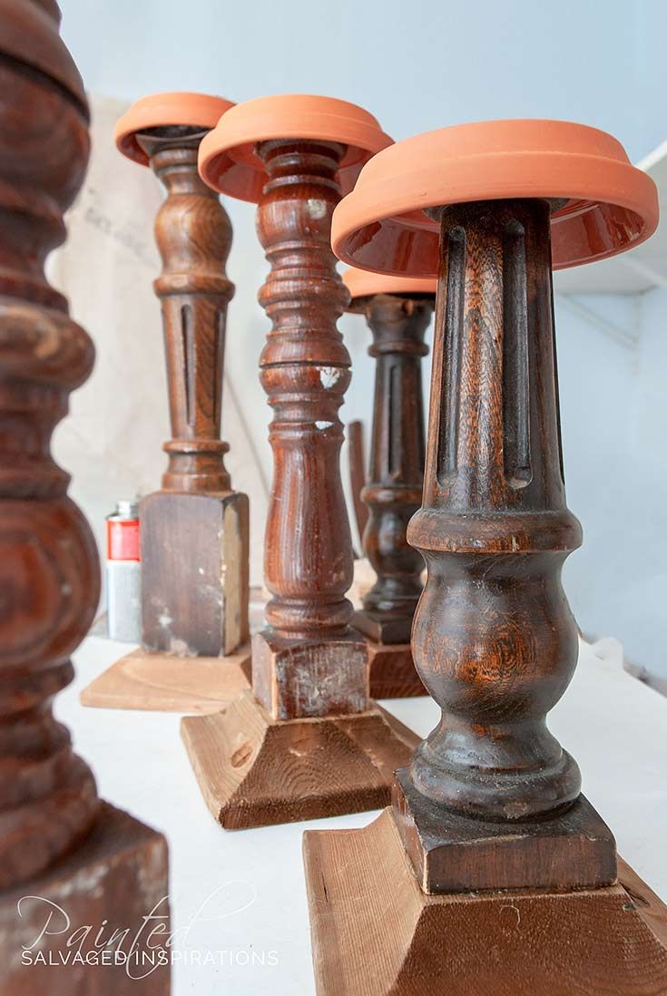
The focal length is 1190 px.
* **the wooden candlestick at pixel (x=307, y=505) length estimate:** 47.7 cm
* **farther item, the wooden candlestick at pixel (x=307, y=505) vs the terracotta saucer at pixel (x=493, y=176):** the wooden candlestick
* **the wooden base board at pixel (x=294, y=763) longest dimension:** 14.0 cm
* **longest extent of the terracotta saucer at pixel (x=493, y=176):** 15.1 cm
* **the wooden base board at pixel (x=294, y=763) camera distance:** 76.6 cm
* **spatial distance the wooden base board at pixel (x=294, y=763) to the wooden candlestick at pixel (x=307, y=505):** 16.8 cm
